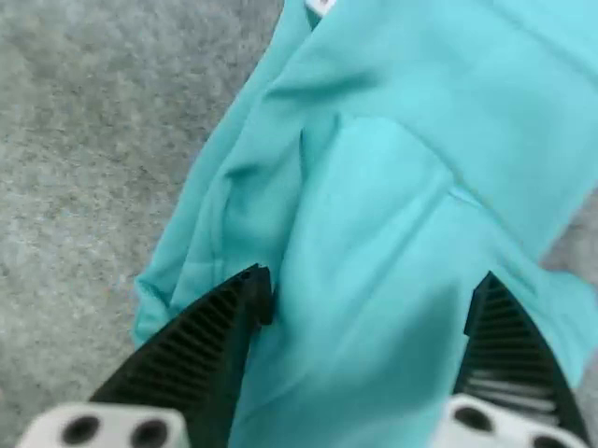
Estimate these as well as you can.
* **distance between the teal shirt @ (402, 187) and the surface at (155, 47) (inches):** 3.5
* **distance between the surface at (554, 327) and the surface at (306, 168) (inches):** 3.9
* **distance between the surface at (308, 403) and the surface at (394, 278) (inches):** 2.0
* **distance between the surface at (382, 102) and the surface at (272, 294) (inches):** 2.8
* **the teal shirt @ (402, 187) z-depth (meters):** 0.135
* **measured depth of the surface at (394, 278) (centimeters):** 13.8
